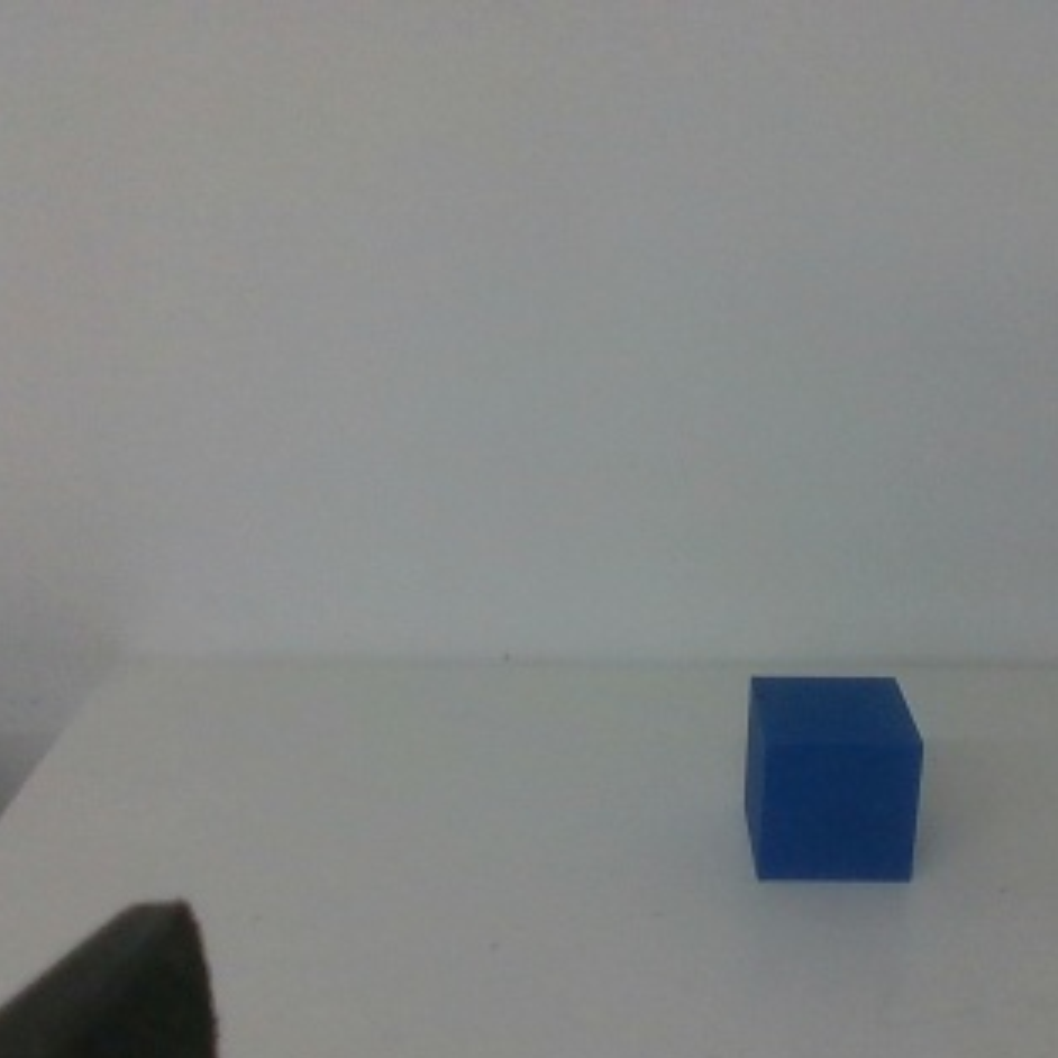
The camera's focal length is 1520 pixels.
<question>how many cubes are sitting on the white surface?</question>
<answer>There is one cube on the surface.</answer>
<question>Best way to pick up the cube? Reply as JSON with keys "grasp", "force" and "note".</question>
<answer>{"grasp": "two opposite side faces", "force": "light to moderate", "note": "line the jaws up with the faces and lift straight up"}</answer>
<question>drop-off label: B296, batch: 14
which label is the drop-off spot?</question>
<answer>The drop-off label is B296.</answer>
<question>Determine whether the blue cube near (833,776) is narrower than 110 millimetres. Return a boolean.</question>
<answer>True</answer>
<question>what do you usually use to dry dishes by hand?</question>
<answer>A tea towel</answer>
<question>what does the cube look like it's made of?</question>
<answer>Probably plastic or painted wood</answer>
